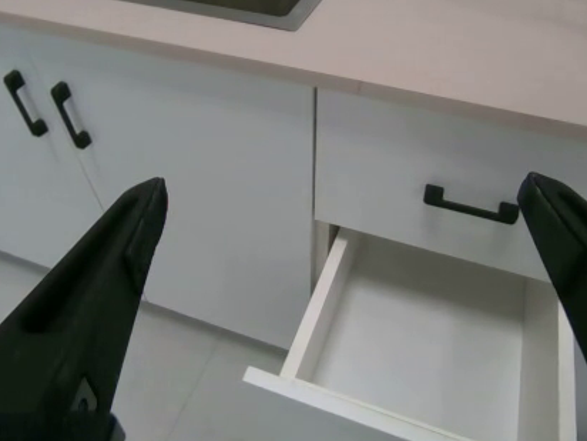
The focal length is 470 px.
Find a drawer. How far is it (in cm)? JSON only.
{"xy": [430, 357], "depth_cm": 69.3}
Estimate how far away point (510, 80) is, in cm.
45.1
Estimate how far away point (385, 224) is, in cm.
59.7
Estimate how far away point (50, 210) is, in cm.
85.2
